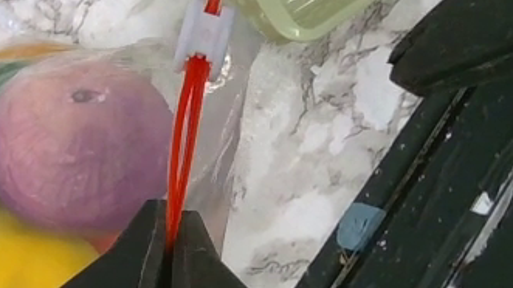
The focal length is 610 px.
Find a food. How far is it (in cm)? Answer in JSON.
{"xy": [75, 146], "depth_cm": 20.8}
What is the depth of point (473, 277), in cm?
41.6
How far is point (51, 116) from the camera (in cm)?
21.2
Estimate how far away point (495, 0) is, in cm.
10.0
